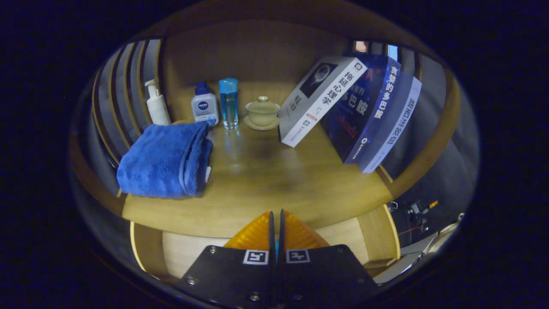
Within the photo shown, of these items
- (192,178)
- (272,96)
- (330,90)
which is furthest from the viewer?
(272,96)

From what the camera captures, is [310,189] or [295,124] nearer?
[310,189]

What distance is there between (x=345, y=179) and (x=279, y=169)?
0.419 feet

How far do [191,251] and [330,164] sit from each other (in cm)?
36.7

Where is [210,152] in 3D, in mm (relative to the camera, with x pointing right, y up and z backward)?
(-129, 16, -252)

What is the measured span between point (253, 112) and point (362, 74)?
0.790 feet

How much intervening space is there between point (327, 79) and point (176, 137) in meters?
0.29

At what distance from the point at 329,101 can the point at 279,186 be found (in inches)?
7.30

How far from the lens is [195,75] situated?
251 mm

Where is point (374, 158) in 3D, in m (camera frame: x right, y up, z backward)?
(0.186, 0.004, -0.224)

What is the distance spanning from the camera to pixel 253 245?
0.07 m

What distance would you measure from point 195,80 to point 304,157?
0.35 metres

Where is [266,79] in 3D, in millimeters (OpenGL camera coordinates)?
(-27, 242, -309)

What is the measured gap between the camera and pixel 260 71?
0.29m

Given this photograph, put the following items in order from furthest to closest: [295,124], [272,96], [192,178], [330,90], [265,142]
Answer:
[272,96], [265,142], [295,124], [330,90], [192,178]

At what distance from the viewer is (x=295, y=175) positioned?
238 mm

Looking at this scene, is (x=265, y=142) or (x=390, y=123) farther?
(x=265, y=142)

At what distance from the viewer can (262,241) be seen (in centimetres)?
7.8

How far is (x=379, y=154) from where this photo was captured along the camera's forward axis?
0.706ft

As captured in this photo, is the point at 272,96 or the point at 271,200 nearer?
the point at 271,200

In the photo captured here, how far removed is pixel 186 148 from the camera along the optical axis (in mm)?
179

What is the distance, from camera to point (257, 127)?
314 mm

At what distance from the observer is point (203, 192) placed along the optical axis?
0.19 m
